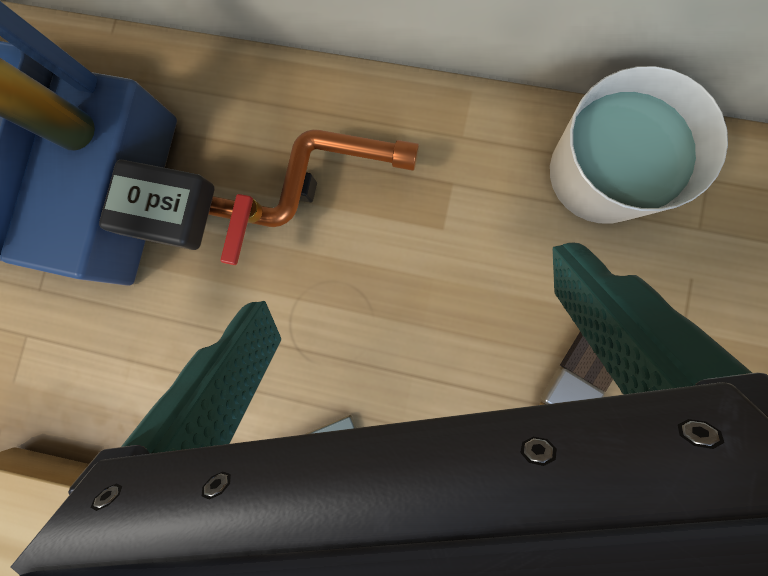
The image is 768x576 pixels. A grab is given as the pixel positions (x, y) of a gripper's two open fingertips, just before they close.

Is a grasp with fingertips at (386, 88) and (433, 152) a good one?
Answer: No

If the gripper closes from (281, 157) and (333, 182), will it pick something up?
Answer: Yes

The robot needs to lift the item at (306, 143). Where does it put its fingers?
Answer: [[280, 161], [323, 227]]

